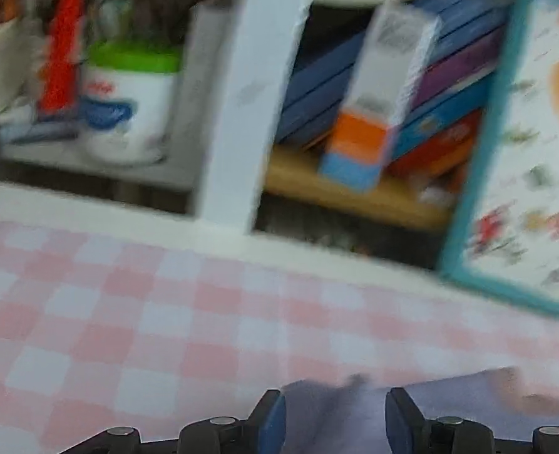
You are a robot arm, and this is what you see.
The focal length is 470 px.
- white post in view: 1
